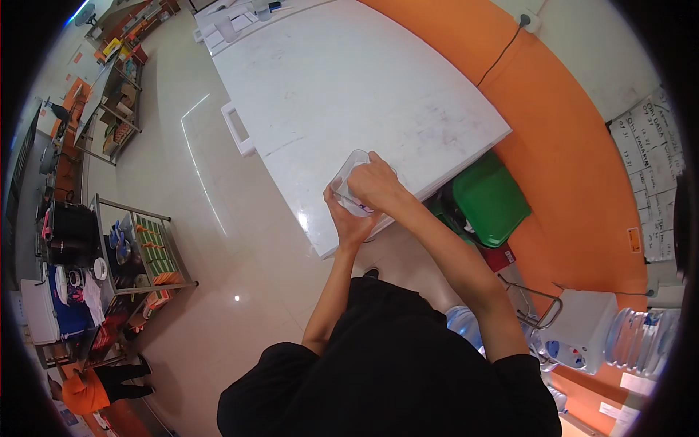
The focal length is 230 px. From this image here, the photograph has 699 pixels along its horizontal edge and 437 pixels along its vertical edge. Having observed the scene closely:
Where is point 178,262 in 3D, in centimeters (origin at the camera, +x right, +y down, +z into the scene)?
(-136.9, 29.0, 139.5)

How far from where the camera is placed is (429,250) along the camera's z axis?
33.6 centimetres

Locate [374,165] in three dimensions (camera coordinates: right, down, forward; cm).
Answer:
(4.5, -10.8, 39.1)

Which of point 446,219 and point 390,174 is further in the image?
point 446,219

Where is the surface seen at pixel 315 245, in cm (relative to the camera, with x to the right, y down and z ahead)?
(-8.9, 5.0, 59.1)

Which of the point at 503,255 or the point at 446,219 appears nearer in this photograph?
the point at 446,219

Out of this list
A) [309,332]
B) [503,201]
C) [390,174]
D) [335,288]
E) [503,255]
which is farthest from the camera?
[503,255]

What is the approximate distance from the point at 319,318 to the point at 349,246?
0.164 m

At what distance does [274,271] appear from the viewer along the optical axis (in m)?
1.421

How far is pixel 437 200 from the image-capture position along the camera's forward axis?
1.057 m

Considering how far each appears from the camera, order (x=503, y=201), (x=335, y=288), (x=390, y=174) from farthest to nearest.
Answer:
(x=503, y=201)
(x=335, y=288)
(x=390, y=174)

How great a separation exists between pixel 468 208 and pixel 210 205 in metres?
1.715

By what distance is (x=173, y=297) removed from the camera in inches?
52.03

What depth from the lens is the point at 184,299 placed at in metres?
1.378

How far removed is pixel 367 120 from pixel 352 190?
1.170 feet

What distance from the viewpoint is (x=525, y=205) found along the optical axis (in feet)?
2.985

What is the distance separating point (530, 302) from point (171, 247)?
2.843 meters

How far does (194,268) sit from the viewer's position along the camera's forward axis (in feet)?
4.739

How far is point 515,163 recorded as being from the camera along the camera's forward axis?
817 mm

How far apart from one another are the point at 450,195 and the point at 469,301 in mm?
742

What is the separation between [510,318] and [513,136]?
0.834 m

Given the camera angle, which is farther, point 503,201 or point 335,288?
point 503,201

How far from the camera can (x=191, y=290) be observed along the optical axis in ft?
4.663
